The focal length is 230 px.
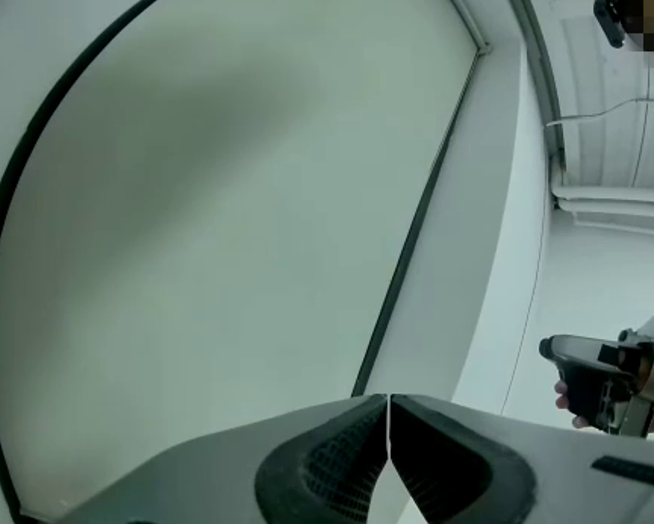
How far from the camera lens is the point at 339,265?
0.483 metres

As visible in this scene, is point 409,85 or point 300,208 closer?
point 300,208

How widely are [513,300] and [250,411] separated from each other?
791 millimetres

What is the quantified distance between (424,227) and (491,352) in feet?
1.297

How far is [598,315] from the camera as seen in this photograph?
0.895 m

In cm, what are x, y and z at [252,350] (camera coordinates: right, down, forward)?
(-13.7, 15.3, 39.5)

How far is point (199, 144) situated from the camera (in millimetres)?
322

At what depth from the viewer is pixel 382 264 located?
55.6cm

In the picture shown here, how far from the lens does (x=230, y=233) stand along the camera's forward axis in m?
0.364

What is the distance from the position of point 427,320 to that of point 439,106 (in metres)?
0.684

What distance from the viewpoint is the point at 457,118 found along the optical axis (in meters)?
0.685

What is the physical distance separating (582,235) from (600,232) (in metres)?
0.167

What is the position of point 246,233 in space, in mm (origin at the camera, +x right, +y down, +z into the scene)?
(-130, -45, 377)

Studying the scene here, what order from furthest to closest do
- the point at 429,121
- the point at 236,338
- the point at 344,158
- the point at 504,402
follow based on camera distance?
the point at 504,402, the point at 429,121, the point at 344,158, the point at 236,338

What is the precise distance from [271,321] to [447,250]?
1.421 ft

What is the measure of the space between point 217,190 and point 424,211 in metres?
0.524

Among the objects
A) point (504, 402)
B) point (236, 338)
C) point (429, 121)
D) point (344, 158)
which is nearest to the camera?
point (236, 338)

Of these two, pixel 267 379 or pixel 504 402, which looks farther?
pixel 504 402

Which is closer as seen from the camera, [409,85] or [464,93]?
[409,85]

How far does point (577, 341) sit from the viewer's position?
0.455ft

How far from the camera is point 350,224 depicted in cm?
48.8

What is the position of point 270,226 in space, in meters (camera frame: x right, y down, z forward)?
(-0.096, -0.060, 0.398)

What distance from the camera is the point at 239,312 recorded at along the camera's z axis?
382 millimetres
